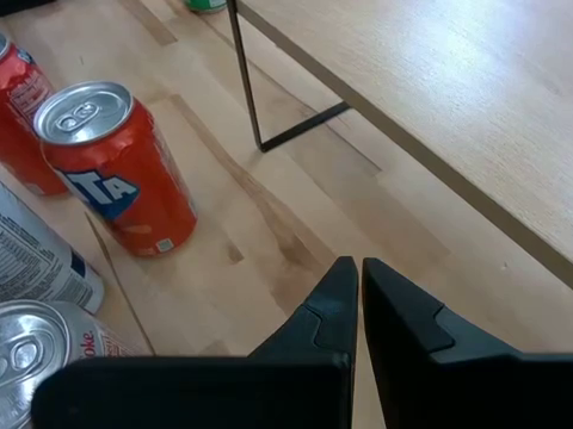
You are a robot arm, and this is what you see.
Query: Based on this wrist cam shot, is the silver can near (14, 343) left of where the TCP is now? True or false?
Result: True
Query: In the wrist cam, what up/down offset separates the end effector's pointing axis from the silver can near (14, 343)?
Result: Down by 4.3 centimetres
Query: how far in front of the tool tip is the silver can near (14, 343), along the approach
Result: 2.3 centimetres
